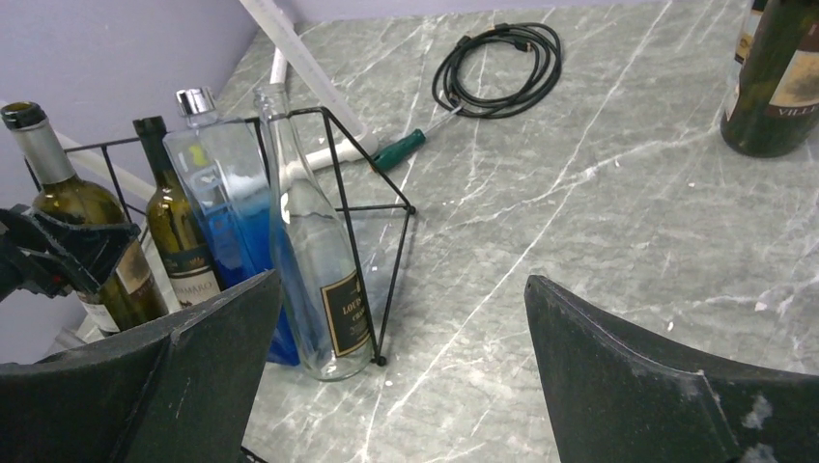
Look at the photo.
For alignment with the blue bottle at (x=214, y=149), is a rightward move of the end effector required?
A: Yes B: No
B
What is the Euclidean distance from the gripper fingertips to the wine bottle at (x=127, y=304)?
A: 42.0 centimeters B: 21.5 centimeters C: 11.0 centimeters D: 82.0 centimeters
A
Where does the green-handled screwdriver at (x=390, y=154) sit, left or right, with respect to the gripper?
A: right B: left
B
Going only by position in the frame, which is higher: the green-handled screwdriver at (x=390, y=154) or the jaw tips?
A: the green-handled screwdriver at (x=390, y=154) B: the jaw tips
A
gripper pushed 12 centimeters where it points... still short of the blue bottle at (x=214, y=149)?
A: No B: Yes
B
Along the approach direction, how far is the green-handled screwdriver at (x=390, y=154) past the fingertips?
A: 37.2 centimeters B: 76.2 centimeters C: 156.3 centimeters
A
